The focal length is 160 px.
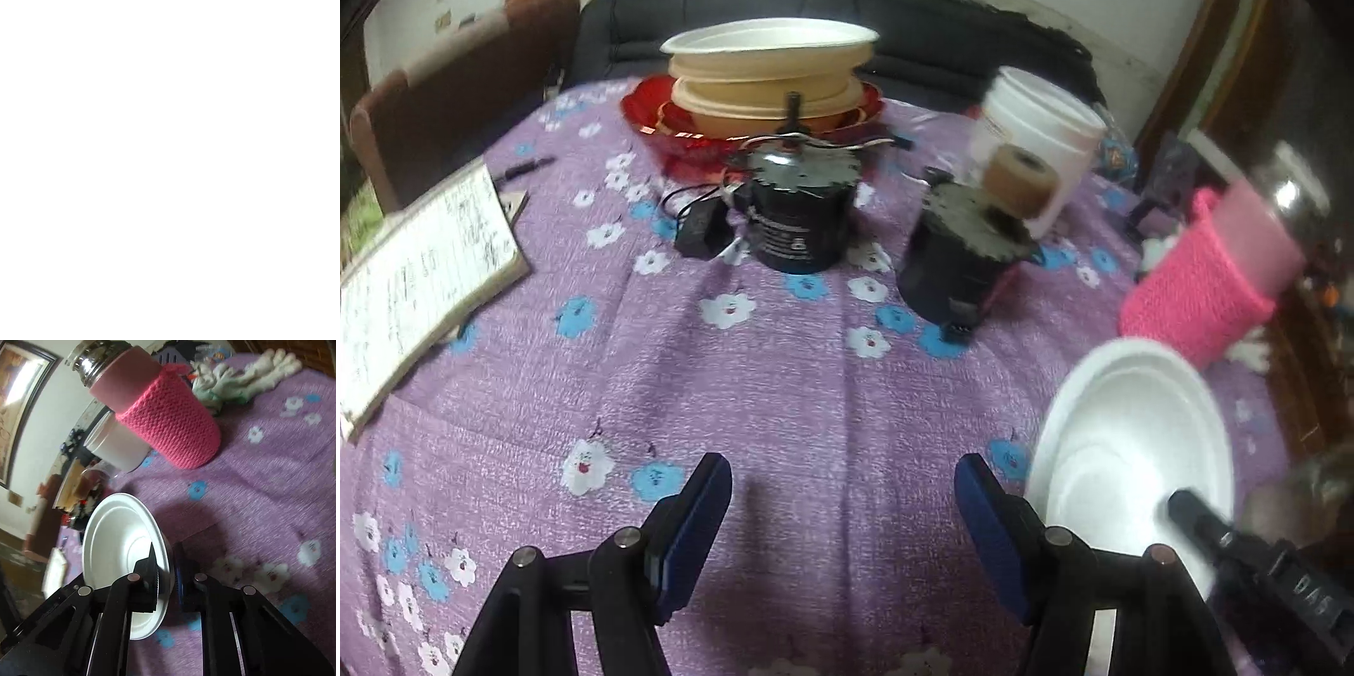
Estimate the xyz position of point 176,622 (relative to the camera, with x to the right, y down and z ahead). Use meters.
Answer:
(0.008, 0.106, 0.119)

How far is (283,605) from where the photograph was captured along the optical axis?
0.072 m

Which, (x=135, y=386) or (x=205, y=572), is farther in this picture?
(x=205, y=572)

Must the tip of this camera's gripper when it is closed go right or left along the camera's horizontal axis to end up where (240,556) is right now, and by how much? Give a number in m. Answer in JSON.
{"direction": "right", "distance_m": 0.058}

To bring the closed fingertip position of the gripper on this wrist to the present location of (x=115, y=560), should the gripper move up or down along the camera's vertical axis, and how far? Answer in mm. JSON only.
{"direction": "down", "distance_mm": 23}

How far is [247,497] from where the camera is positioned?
0.128m

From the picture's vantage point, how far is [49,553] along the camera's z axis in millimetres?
1085

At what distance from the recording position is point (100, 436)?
0.225 metres

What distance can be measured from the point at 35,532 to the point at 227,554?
1.535 meters

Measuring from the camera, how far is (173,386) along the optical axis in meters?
0.105

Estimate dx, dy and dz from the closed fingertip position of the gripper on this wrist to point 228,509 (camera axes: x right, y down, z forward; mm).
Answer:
(57, -36, 8)

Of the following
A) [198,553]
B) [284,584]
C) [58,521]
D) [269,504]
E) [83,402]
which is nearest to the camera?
[284,584]

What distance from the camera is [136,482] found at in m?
0.271

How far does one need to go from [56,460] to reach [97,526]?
1814 mm

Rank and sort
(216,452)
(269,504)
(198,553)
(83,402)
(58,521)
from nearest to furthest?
(269,504) → (198,553) → (216,452) → (83,402) → (58,521)

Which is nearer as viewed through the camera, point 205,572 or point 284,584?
point 284,584

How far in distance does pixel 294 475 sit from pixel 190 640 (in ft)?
0.552

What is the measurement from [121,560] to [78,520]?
0.552ft

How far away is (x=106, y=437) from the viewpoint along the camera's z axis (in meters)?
0.229

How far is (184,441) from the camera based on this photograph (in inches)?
5.74

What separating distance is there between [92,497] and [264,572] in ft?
0.797

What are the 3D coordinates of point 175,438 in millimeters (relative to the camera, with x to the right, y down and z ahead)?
(7, -66, 142)

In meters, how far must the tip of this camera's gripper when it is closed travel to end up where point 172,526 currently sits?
0.049

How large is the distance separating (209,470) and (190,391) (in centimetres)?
8.9

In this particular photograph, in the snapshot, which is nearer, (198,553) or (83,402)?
(198,553)

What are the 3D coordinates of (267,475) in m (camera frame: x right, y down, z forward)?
(0.089, -0.029, 0.121)

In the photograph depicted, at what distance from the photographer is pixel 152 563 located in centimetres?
9.2
